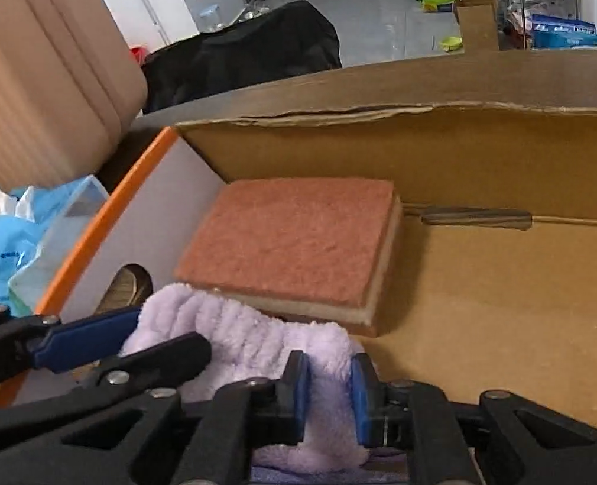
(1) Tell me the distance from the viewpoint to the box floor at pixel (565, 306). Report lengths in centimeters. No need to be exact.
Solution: 17 centimeters
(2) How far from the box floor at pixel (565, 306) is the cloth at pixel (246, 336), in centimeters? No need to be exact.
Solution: 14 centimeters
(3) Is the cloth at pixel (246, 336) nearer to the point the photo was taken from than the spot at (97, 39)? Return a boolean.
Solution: true
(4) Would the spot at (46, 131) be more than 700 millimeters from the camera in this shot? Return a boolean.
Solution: false
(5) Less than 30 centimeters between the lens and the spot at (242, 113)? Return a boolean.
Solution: false
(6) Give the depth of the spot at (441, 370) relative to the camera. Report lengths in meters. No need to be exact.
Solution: 0.17 meters
